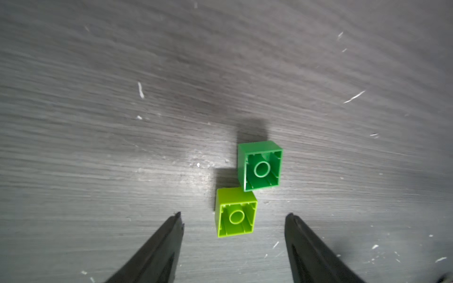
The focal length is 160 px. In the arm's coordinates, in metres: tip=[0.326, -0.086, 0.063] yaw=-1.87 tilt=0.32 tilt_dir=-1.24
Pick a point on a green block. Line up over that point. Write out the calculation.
Green block: at (236, 202)
Spot straight below the gripper: (216, 180)
Error right in the image ~ 0.012 m
Error up in the image ~ -0.007 m
Image right, in the arm's axes = (cos(yaw), sin(yaw)) = (cos(-1.87), sin(-1.87)) = (-0.295, -0.956)
Image up, in the arm's axes = (-sin(yaw), cos(yaw)) = (0.956, -0.295)
Move = error right * image right + error up * image up = 0.012 * (-0.295, -0.956) + (-0.007) * (0.956, -0.295) = (-0.010, -0.009) m
Target = tip + move = (0.326, -0.086) + (-0.010, -0.009) = (0.316, -0.095) m
Length of the move = sqrt((-0.010)**2 + (-0.009)**2) = 0.013 m
Lined up before moving (within 0.02 m)? 0.013 < 0.02, so yes
